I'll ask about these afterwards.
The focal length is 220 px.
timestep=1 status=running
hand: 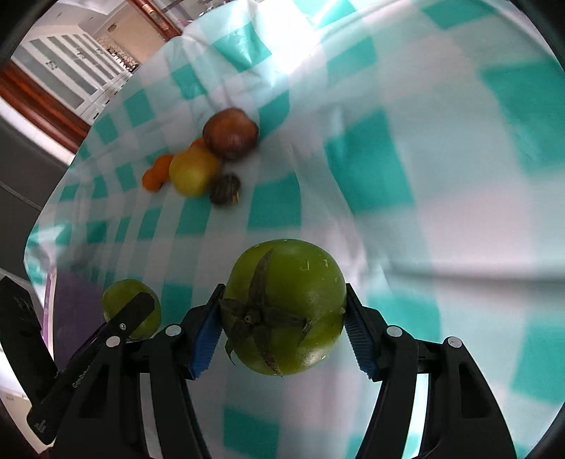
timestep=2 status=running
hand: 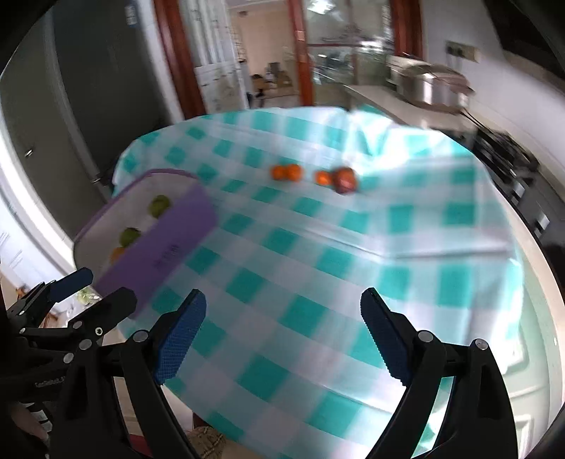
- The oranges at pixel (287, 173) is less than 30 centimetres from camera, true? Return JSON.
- {"estimate": false}
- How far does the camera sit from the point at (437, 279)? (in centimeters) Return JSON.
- {"estimate_cm": 24.5}
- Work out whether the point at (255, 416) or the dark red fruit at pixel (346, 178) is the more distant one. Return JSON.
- {"estimate": "dark red fruit at pixel (346, 178)"}
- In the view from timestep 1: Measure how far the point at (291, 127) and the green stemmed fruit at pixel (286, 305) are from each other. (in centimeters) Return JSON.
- {"estimate_cm": 16.9}
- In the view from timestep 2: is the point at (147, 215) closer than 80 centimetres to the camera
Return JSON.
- {"estimate": true}
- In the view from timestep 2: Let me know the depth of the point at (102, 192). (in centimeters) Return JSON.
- {"estimate_cm": 63.4}
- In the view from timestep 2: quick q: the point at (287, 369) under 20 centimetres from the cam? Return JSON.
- {"estimate": false}
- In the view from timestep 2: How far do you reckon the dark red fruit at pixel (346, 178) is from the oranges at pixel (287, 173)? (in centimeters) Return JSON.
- {"estimate_cm": 15.7}
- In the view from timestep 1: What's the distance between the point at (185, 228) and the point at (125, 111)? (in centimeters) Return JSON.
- {"estimate_cm": 23.2}
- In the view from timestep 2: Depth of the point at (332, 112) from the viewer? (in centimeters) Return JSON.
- {"estimate_cm": 46.0}
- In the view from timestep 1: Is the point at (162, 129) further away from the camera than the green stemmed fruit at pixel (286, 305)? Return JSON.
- {"estimate": true}
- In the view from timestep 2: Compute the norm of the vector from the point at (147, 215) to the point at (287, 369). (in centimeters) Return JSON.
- {"estimate_cm": 53.7}
